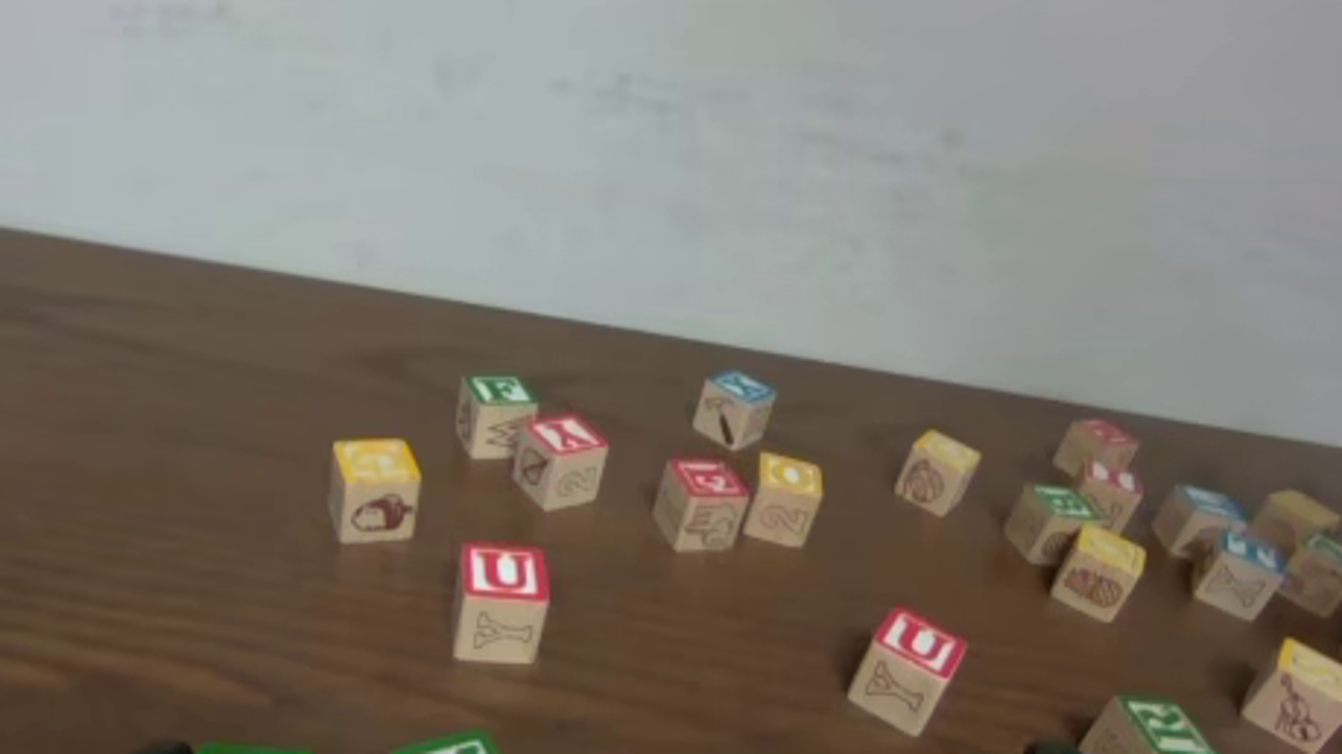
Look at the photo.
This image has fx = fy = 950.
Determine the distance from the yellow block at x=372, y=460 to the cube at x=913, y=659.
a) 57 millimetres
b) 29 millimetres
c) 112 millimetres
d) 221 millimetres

d) 221 millimetres

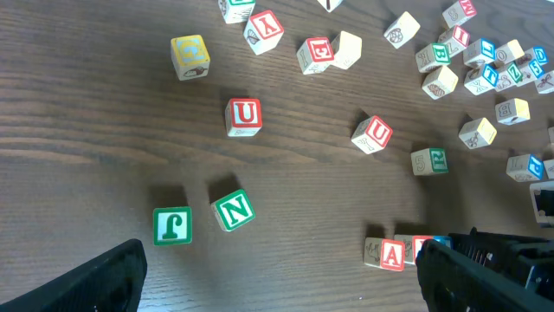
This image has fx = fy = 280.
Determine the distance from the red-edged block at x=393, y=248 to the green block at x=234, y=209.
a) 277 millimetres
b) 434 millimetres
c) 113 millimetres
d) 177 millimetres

d) 177 millimetres

